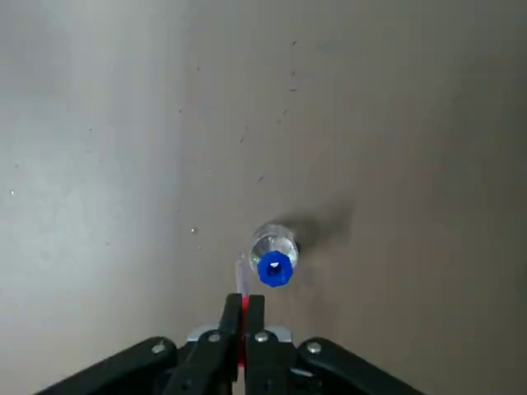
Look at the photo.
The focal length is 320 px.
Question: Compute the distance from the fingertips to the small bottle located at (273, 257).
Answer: about 16.3 cm

